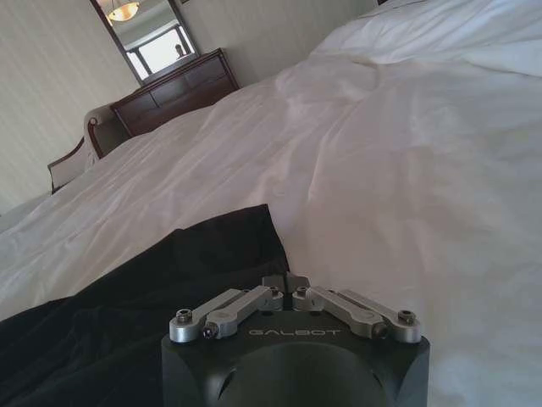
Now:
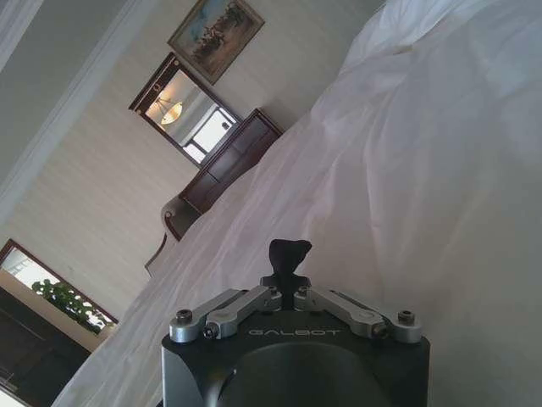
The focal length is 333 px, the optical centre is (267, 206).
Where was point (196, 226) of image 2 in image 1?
[130, 146]
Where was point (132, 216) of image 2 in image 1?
[48, 108]
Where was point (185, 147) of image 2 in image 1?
[129, 55]
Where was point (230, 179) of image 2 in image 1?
[171, 109]
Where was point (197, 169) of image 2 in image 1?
[138, 85]
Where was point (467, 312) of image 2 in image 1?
[353, 254]
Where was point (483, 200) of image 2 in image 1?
[381, 203]
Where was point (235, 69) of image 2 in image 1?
out of view
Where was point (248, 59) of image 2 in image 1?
out of view
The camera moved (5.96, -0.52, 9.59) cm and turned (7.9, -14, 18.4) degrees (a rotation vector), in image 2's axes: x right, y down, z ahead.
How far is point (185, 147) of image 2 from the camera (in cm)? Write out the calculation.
Same point in image 1: (129, 55)
Lens distortion: small
Corrected for the turn = (129, 55) rotated by (-7.9, 14, -18.4) degrees = (191, 148)
Parallax in x = 191 - 185 = 6 px, too small to triangulate
Depth ≈ 358.2 cm
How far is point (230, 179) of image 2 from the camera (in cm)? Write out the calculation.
Same point in image 1: (171, 109)
Lens distortion: small
Corrected for the turn = (171, 109) rotated by (-7.9, 14, -18.4) degrees = (238, 180)
Parallax in x = 238 - 230 = 8 px, too small to triangulate
Depth ≈ 319.7 cm
